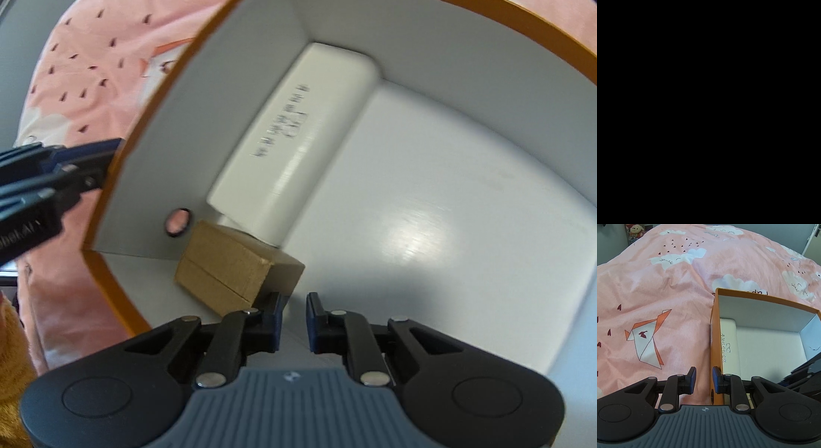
Please report the distance between the lens and the pink bedspread at [652, 292].
About 28.9 centimetres
Does the white case at [729, 344] sit beyond the 60 centimetres mark from the camera?
No
Does pixel [807, 369] sit beyond the 10 centimetres mark from the camera?
Yes
